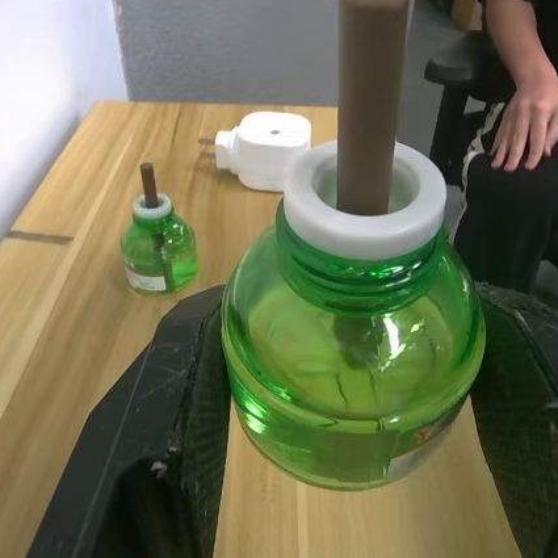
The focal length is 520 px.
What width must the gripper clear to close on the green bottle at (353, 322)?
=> 1.5 in
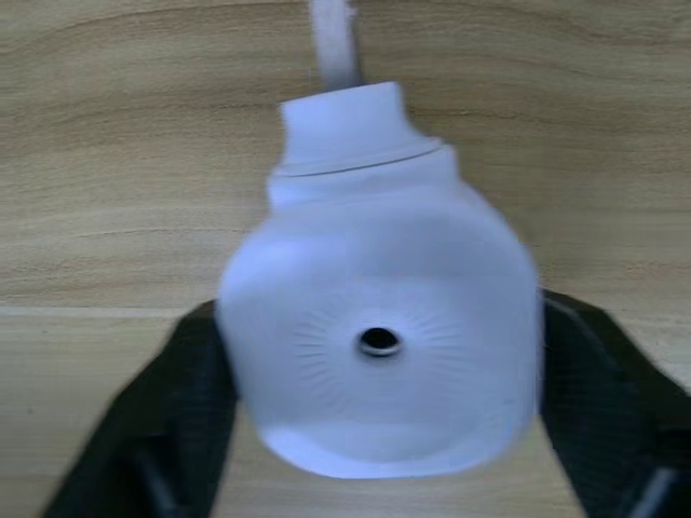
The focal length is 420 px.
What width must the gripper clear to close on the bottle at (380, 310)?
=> 2.3 in
